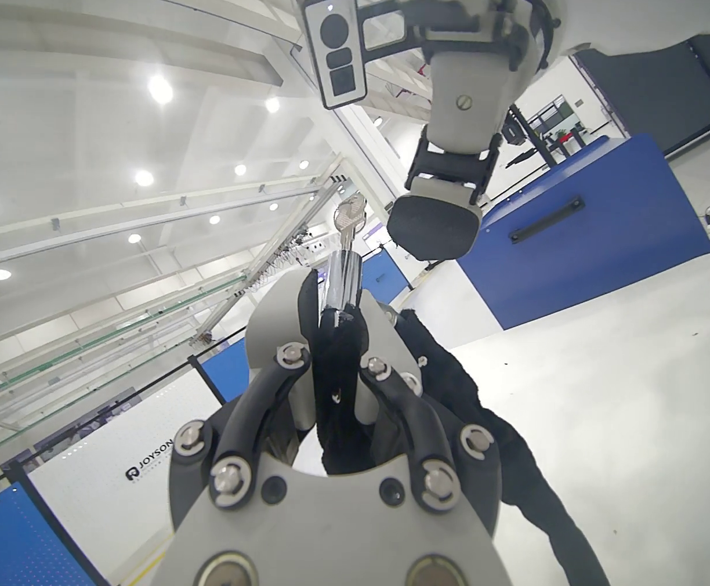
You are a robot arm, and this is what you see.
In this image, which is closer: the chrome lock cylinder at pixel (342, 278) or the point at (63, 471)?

The nearer one is the chrome lock cylinder at pixel (342, 278).

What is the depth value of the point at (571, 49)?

Maybe 0.19 m.

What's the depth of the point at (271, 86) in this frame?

Depth: 3.93 m.

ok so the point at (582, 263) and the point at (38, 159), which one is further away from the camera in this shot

The point at (38, 159) is the more distant one.

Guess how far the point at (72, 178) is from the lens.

Roughly 2.99 m from the viewpoint.

